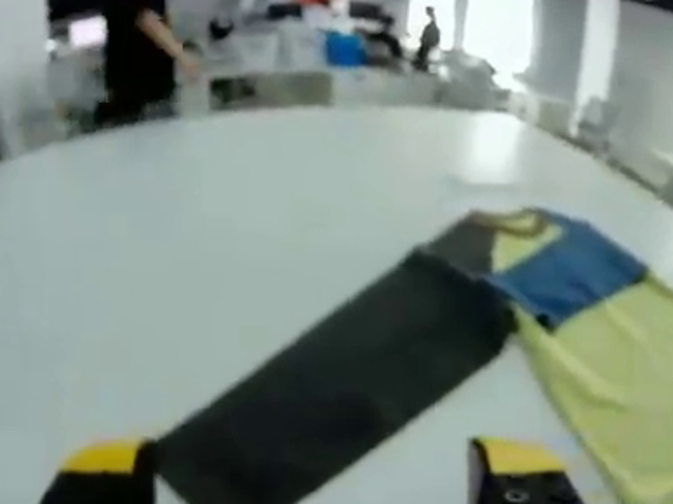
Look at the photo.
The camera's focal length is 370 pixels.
**Depth-wise, which is further back, the point at (517, 131) or the point at (522, 23)? Tell me briefly.**
The farther one is the point at (522, 23).

**I need the actual distance from the point at (77, 247) to the point at (607, 277), not the on-screen one. Tell me briefly.**
Just about 66.6cm.

**Which sits further from the lens, the point at (607, 277) or the point at (322, 103)? Tell me briefly.**
the point at (322, 103)

**depth of the point at (359, 47)
Tell me briefly.**
It's roughly 229.8cm from the lens.

**Would you say the point at (77, 247) or the point at (272, 339) is farther from the camera? Tell me briefly.**
The point at (77, 247) is further away.

**Calculate the distance from the point at (517, 131) to the point at (522, 23). Tell me briefly.**
I get 452.5cm.

